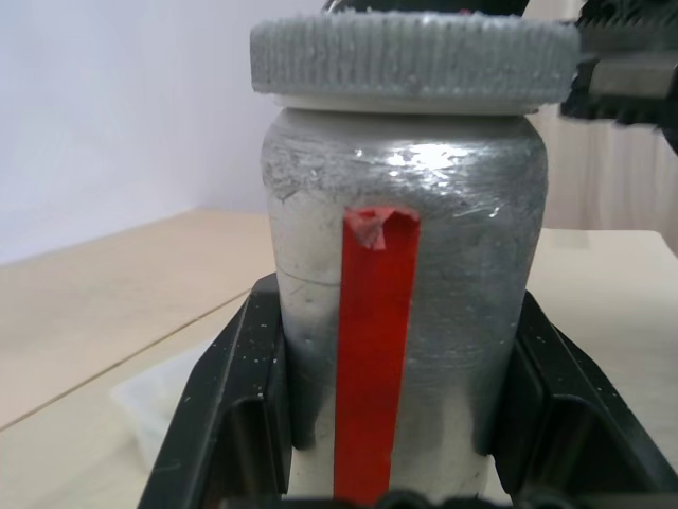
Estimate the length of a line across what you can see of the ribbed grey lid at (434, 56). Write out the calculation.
Real span ≈ 4.5 cm
Edge pixels: (250, 50), (577, 62)
Span in pixels = √((577 - 250)² + (62 - 50)²) = 327 px
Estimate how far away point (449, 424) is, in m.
0.066
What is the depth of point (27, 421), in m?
0.260
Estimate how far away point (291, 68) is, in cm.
5.6
